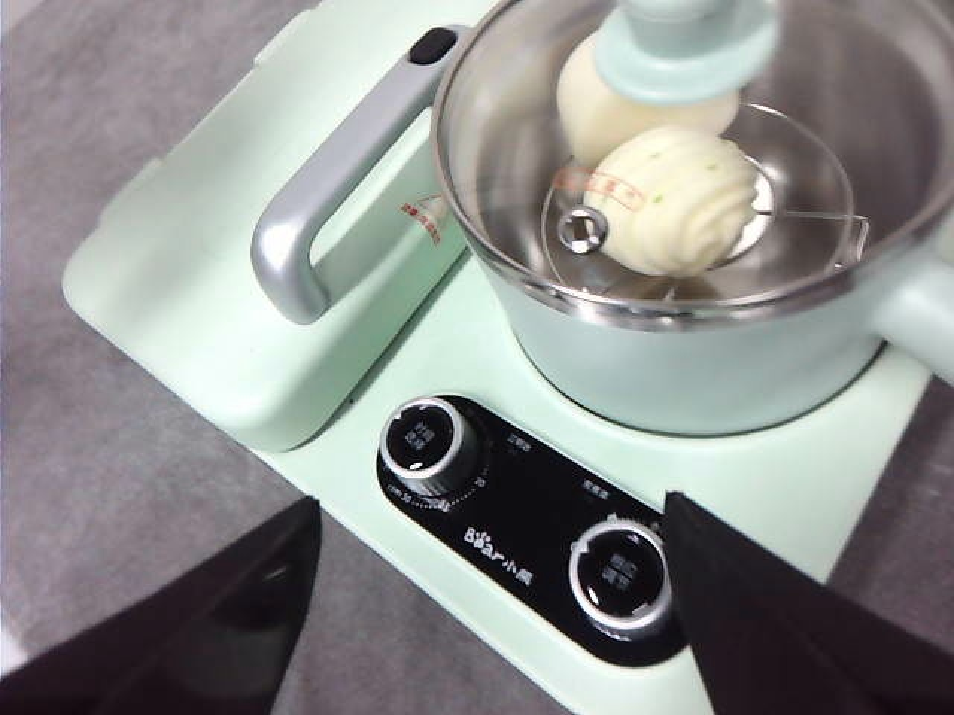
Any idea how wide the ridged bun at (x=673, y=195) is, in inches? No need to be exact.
around 2 in
